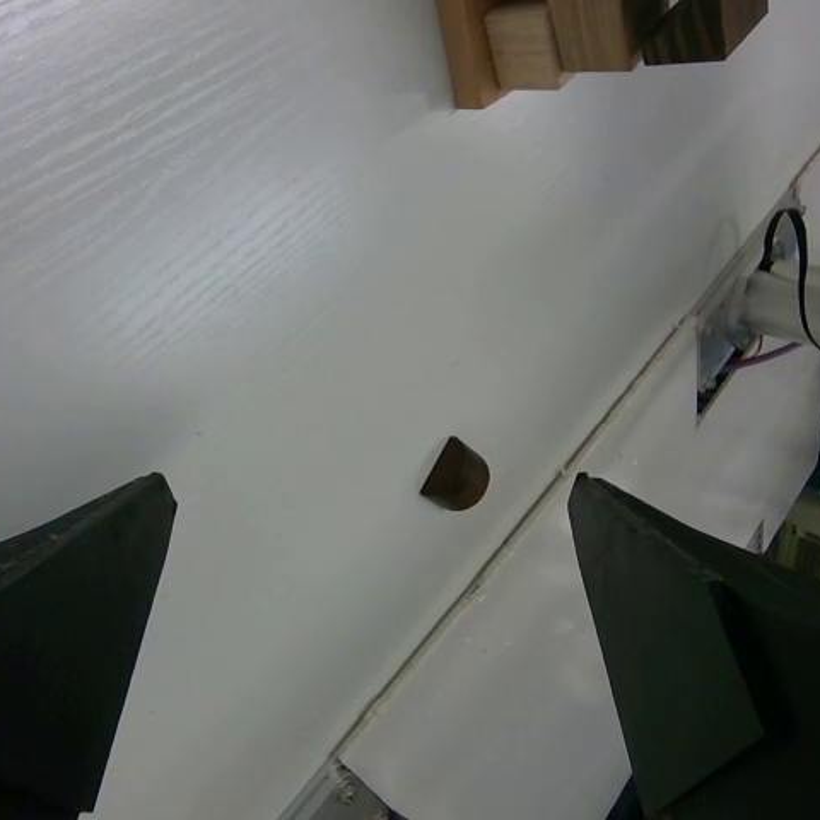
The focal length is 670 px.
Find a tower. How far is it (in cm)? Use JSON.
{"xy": [579, 35], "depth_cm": 23.8}
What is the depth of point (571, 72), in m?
0.253
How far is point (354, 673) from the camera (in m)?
0.359
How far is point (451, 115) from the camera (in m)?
0.282
